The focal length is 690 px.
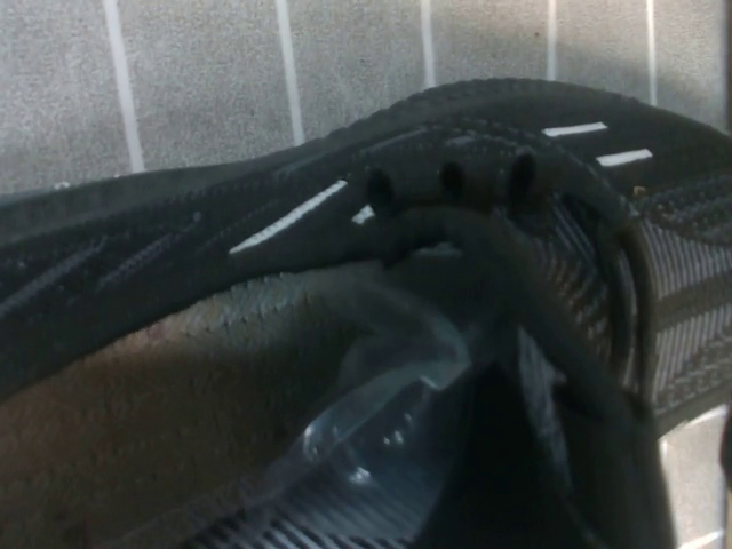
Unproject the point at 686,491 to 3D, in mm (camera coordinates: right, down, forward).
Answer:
(117, 74, 245)

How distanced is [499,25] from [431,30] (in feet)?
0.07

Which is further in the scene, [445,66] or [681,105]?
[681,105]

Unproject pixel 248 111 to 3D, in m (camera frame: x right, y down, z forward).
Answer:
(-0.026, -0.041, 0.166)

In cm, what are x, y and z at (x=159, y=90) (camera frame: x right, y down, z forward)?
(-4.5, -4.4, 15.7)

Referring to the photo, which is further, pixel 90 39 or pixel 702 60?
pixel 702 60

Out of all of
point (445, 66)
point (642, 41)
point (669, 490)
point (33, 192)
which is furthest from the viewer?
point (669, 490)

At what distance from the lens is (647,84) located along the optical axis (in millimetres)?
214

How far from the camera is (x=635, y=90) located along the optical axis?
0.695 feet

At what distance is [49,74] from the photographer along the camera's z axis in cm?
14.8

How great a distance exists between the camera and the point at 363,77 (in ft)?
0.58

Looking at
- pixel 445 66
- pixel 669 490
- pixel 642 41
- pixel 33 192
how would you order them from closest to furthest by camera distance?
pixel 33 192 < pixel 445 66 < pixel 642 41 < pixel 669 490

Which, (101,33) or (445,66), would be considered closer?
(101,33)

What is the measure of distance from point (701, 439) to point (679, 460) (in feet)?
0.04

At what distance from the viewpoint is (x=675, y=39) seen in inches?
8.52

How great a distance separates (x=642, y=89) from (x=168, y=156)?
145 millimetres

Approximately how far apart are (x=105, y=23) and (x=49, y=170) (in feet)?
0.11

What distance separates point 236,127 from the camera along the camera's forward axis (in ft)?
0.54

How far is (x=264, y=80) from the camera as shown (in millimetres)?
167

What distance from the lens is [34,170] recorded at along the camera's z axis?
0.489 feet

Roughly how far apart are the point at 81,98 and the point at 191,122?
0.078ft

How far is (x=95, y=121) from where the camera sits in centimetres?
15.3

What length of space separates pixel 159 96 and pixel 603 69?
0.425 ft
